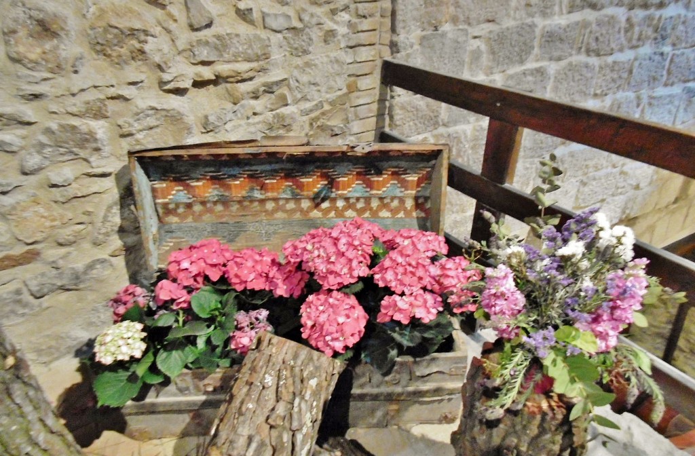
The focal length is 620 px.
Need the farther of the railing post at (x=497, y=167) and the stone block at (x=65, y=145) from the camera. railing post
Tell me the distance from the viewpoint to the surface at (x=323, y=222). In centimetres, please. 178
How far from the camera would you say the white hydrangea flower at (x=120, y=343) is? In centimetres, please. 144
